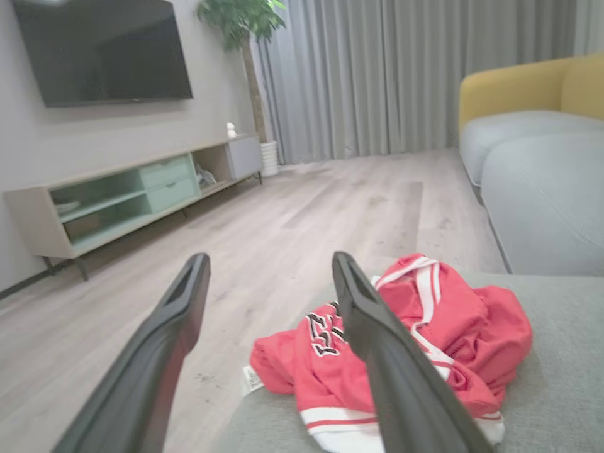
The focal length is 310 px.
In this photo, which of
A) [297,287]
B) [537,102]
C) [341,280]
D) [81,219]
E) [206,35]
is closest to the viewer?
[341,280]

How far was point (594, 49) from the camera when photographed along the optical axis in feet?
7.95

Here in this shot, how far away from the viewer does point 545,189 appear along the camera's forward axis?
77.2 centimetres

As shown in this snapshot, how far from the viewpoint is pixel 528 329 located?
0.811ft

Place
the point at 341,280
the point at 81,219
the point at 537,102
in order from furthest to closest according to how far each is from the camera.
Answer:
the point at 537,102 → the point at 81,219 → the point at 341,280

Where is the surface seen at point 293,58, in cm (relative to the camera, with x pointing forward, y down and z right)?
(359.9, -193.0, -10.3)

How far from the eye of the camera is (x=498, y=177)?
113.6cm

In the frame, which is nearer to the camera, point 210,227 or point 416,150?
point 210,227

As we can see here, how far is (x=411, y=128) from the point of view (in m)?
3.47

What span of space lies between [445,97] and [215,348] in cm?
337.7

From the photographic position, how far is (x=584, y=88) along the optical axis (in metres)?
1.88

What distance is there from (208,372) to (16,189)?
150.7cm

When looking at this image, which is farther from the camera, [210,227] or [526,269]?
[210,227]

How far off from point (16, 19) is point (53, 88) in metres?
0.34

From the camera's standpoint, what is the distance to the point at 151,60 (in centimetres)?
211.0

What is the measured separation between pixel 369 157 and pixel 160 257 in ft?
8.85

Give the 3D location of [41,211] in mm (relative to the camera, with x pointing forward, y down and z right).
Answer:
(1315, -74, -1230)

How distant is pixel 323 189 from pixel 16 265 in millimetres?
2069

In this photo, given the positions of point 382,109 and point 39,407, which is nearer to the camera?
point 39,407

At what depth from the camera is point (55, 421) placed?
2.212ft

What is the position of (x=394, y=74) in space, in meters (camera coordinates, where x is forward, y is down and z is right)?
(3.345, -1.581, 0.957)

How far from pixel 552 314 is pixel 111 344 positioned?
114.1 centimetres

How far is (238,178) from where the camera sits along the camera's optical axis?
2.65 meters
